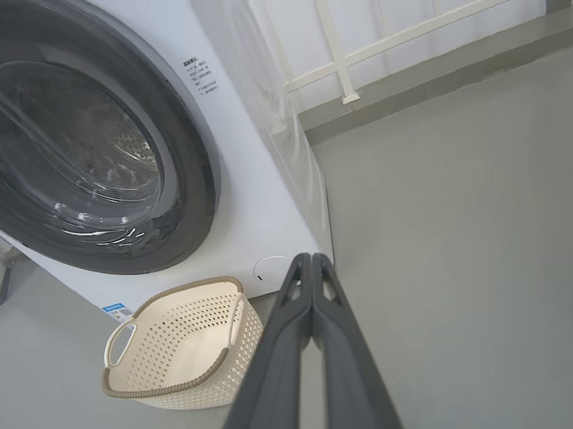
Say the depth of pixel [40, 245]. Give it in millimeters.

about 544 millimeters

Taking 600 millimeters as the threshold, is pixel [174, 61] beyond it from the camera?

no

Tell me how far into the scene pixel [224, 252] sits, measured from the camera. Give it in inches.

about 22.4 inches

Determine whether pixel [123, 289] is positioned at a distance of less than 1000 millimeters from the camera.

yes

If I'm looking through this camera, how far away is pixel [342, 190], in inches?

about 33.2 inches

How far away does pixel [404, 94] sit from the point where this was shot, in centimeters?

about 102.4 centimeters

